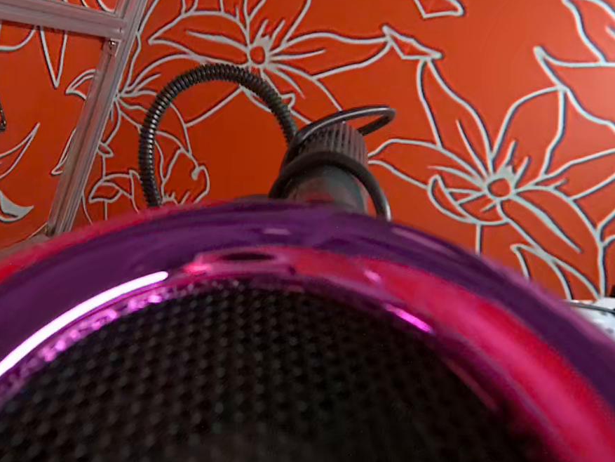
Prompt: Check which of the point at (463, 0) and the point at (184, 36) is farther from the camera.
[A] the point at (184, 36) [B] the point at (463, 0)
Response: A

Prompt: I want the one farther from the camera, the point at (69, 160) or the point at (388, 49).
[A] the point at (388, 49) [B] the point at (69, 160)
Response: B

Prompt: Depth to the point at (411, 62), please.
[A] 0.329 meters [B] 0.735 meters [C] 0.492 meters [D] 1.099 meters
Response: B

